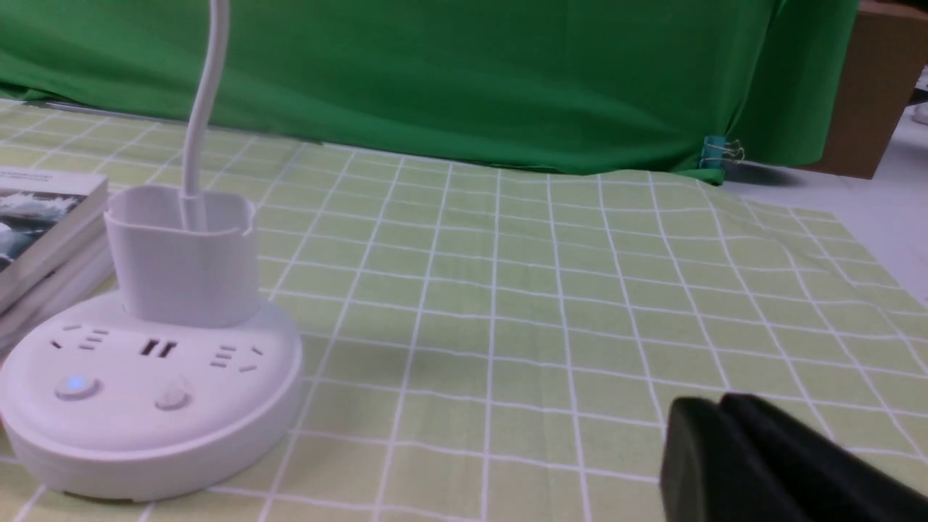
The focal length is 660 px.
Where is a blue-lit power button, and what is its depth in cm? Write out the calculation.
Pixel: (78, 386)
Edges: (56, 388), (98, 388)
Span in the image = 98 - 56 = 42 px
Physical span: about 1.8 cm
Distance = focal length * physical span / span in the image = 660 * 1.8 / 42 = 28.3 cm
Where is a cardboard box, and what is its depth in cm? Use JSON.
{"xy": [887, 49], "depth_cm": 65.2}
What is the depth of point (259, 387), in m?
0.31
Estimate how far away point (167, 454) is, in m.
0.27
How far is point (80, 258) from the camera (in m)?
0.41
